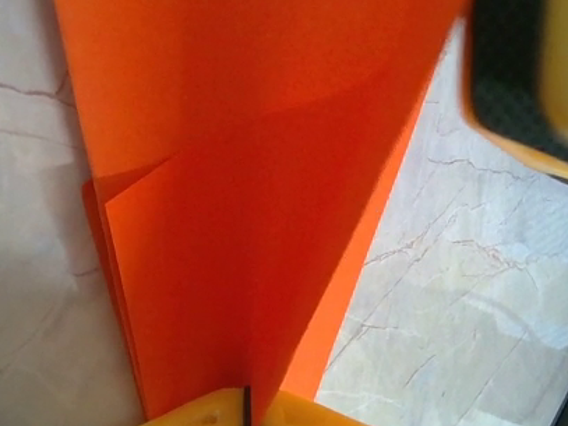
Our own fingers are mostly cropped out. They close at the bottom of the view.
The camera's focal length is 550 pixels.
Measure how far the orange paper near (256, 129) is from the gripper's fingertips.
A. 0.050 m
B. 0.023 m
A.
